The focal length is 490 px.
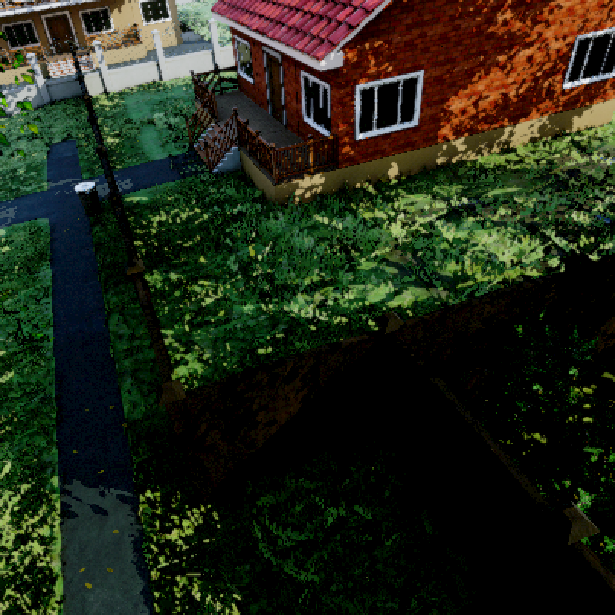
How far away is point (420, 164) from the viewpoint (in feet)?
52.3

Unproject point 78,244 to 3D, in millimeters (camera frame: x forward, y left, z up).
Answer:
(14045, 6785, 1816)

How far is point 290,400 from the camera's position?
6.66 m

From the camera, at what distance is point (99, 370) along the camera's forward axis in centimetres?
979

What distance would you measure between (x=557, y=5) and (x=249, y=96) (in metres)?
11.0

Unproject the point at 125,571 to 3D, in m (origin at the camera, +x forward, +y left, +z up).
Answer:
(6.45, 2.61, -3.79)

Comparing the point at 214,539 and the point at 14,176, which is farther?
the point at 14,176

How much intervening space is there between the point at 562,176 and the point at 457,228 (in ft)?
14.0

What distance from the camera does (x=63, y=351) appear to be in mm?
10303

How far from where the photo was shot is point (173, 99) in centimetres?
2420

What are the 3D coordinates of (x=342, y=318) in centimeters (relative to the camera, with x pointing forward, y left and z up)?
(1035, -69, -26)

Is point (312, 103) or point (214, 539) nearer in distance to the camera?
point (214, 539)

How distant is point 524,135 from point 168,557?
16.3 m

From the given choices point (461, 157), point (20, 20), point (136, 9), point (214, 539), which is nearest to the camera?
point (214, 539)

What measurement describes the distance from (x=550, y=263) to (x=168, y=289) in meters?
8.93

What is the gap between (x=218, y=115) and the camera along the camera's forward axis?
64.3 feet

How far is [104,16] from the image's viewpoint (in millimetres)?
33784

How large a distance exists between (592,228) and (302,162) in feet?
24.4

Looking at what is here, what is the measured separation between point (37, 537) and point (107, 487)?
1.24m

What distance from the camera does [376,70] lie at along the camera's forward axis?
1372 cm

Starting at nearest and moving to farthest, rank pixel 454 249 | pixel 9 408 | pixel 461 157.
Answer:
pixel 9 408 < pixel 454 249 < pixel 461 157

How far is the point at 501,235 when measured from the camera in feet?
42.5

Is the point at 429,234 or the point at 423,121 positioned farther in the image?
the point at 423,121
